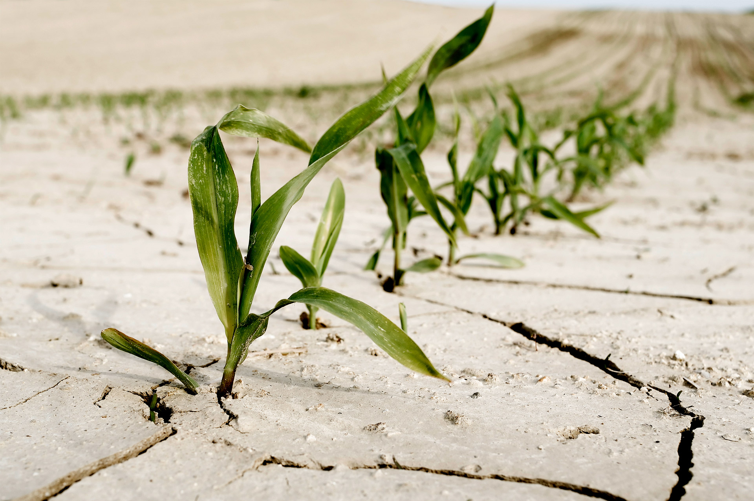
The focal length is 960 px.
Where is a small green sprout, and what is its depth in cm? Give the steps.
Position in the image: (264, 231)
Edge pixels: (222, 396), (427, 50)
Size in pixels = √((427 − 222)² + (396 − 50)²) = 402 px
True size ≈ 23.7 cm
Distance = focal length × true size ÷ size in pixels = 960 × 23.7 ÷ 402 = 56.6 cm
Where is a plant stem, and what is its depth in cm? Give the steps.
Position in the image: (396, 258)
Edge pixels: (396, 231), (396, 286)
Size in pixels = 286 − 231 = 55 px
True size ≈ 4.8 cm
Distance = focal length × true size ÷ size in pixels = 960 × 4.8 ÷ 55 = 83.8 cm
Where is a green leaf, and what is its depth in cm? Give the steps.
Position in the image: (299, 182)
Edge pixels: (238, 311), (428, 49)
Size in pixels = √((428 − 238)² + (311 − 49)²) = 324 px
True size ≈ 18.8 cm
Distance = focal length × true size ÷ size in pixels = 960 × 18.8 ÷ 324 = 55.7 cm
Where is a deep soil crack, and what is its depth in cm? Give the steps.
Position in the image: (462, 474)
Edge pixels: (266, 459), (622, 498)
Size in pixels = √((622 − 266)² + (498 − 459)²) = 358 px
True size ≈ 19.3 cm
Distance = focal length × true size ÷ size in pixels = 960 × 19.3 ÷ 358 = 51.8 cm
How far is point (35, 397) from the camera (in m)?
0.597
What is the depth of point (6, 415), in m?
0.573
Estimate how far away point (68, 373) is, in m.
0.629
